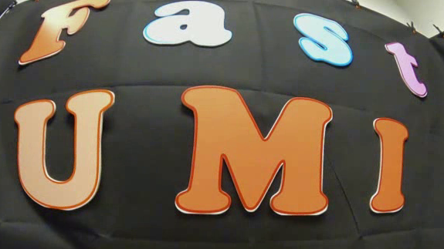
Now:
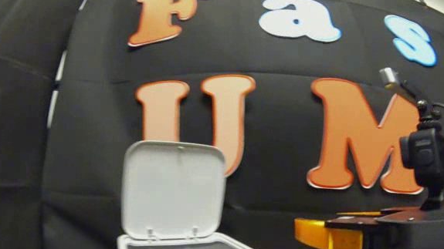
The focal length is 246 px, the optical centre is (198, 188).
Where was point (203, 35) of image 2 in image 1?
[83, 48]
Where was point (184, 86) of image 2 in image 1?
[52, 105]
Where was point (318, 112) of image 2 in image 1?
[189, 126]
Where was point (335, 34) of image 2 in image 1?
[225, 37]
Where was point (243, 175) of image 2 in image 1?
[105, 200]
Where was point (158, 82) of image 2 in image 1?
[33, 102]
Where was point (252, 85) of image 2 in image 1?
[112, 100]
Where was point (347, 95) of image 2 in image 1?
[224, 104]
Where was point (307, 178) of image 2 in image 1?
[175, 202]
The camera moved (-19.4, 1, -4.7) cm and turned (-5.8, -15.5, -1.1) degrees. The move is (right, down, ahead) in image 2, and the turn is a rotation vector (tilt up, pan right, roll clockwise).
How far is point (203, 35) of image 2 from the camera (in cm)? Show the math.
Match in image 1: (83, 48)
Lens distortion: too large to triangulate
Depth ~ 64.3 cm
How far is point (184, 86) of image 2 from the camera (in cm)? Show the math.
Match in image 1: (52, 105)
Lens distortion: too large to triangulate
Depth ~ 67.5 cm
